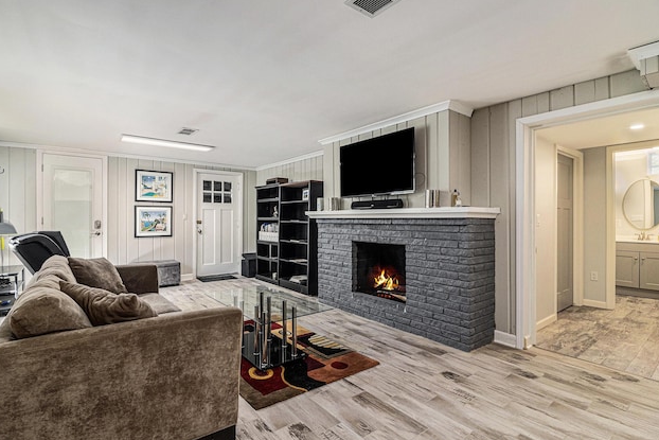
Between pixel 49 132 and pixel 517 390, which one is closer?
pixel 517 390

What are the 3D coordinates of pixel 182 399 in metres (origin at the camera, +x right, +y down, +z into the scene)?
(-0.70, 0.86, 1.65)

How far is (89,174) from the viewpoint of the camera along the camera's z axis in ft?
18.7

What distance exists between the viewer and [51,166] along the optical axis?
5354 mm

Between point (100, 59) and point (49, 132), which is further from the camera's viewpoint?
point (49, 132)

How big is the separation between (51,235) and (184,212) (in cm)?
262

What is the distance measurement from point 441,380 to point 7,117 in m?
5.07

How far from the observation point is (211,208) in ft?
22.9

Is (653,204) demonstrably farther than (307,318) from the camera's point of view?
Yes

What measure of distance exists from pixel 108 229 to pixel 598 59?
22.1ft

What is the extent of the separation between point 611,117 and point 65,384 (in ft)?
13.3

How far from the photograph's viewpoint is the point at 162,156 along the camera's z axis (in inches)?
241

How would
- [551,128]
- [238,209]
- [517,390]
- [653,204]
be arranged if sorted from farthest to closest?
[238,209] → [653,204] → [551,128] → [517,390]

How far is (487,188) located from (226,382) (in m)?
2.90

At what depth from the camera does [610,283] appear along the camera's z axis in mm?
4590

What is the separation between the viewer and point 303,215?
6.26 m

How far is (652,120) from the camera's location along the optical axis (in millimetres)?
3332

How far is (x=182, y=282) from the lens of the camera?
6.35 m

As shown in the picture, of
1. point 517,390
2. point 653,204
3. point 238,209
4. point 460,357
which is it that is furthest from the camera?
point 238,209

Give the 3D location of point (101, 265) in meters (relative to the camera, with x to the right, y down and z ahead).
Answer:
(-1.92, 0.38, 2.89)

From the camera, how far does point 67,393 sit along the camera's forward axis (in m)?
1.36

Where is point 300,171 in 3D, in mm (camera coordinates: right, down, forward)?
(-541, -903, 6401)

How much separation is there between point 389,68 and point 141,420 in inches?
104
